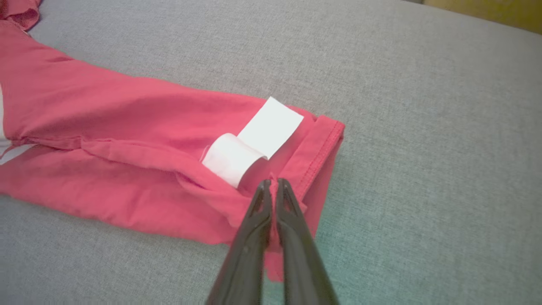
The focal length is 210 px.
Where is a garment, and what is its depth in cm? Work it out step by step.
Position in the image: (121, 129)
Opposite edges: (126, 227), (170, 83)
Apparent size = sqrt((170 - 126)**2 + (227 - 83)**2) = 151 px
Physical size ~ 11.9 cm
Depth = focal length * physical size / apparent size = 210 * 11.9 / 151 = 16.5 cm
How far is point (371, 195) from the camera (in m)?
0.15
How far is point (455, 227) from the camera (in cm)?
14.4
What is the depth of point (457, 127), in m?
0.17
